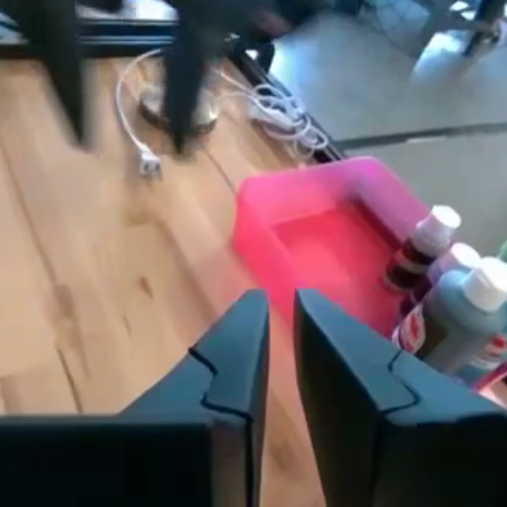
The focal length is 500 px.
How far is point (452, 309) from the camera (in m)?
0.318
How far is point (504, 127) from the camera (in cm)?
288.2
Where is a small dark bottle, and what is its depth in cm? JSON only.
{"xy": [431, 238], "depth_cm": 45.1}
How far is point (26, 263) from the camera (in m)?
0.413
